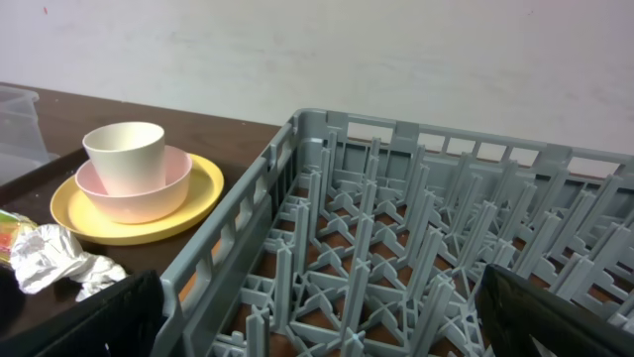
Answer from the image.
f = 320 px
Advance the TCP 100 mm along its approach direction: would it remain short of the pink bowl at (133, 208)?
Yes.
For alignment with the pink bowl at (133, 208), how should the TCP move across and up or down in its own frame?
7.4 in to the left, then 3.7 in down.
